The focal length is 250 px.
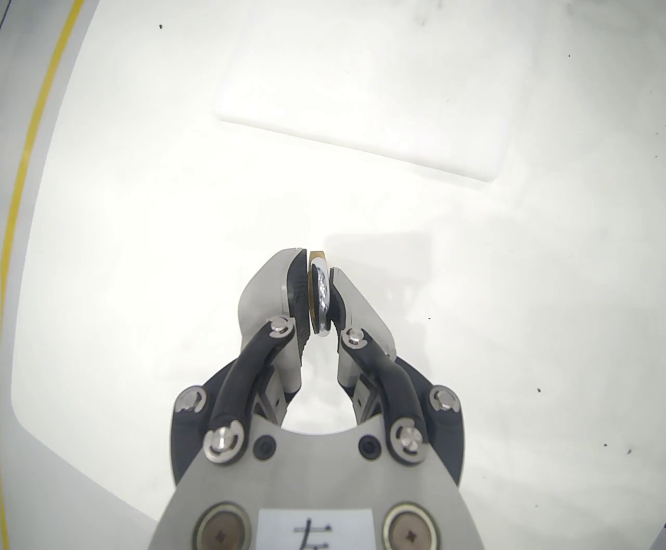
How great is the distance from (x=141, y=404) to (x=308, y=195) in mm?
219

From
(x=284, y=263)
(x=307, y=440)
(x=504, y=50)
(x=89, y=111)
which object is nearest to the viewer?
(x=307, y=440)

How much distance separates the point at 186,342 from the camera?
191mm

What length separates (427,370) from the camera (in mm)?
165

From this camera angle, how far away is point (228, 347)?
185mm

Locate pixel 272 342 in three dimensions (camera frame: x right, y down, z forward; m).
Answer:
(-0.015, 0.020, 0.074)

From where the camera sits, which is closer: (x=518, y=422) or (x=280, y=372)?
(x=280, y=372)

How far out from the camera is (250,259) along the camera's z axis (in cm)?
18.0

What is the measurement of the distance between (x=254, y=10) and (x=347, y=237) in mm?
185

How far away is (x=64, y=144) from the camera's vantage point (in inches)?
8.04

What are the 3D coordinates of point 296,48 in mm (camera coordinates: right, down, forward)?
(-20, -161, 168)

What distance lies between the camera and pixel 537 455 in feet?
0.514

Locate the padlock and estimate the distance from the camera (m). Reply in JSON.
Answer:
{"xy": [317, 306], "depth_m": 0.103}

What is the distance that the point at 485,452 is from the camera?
16.2 cm

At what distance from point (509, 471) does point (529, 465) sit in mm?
15

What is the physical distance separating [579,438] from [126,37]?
0.471 meters

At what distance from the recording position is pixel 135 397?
0.657 ft

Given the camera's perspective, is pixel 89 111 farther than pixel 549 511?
Yes
